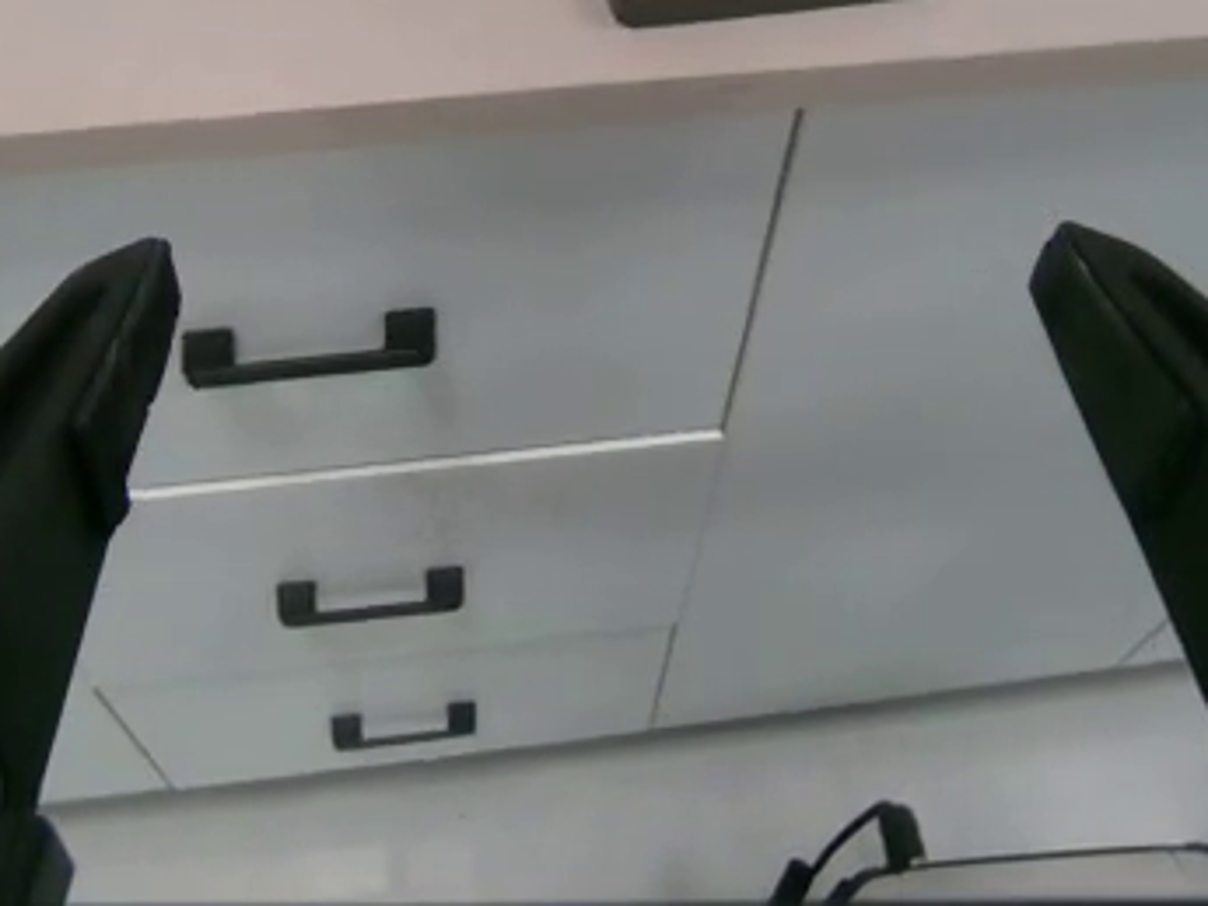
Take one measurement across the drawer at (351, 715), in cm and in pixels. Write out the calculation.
Actual size ≈ 35.3 cm
Edges: (143, 739), (658, 681)
Apparent size = sqrt((658 - 143)^2 + (739 - 681)^2) = 518 px
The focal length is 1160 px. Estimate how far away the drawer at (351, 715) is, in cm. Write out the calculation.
Depth = focal length * actual size / apparent size = 1160 * 35.3 / 518 = 79.1 cm
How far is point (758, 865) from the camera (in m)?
0.926
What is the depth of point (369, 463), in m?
0.550
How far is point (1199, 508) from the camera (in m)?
0.099
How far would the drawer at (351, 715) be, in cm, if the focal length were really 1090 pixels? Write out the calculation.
Depth = focal length * actual size / apparent size = 1090 * 35.3 / 518 = 74.3 cm
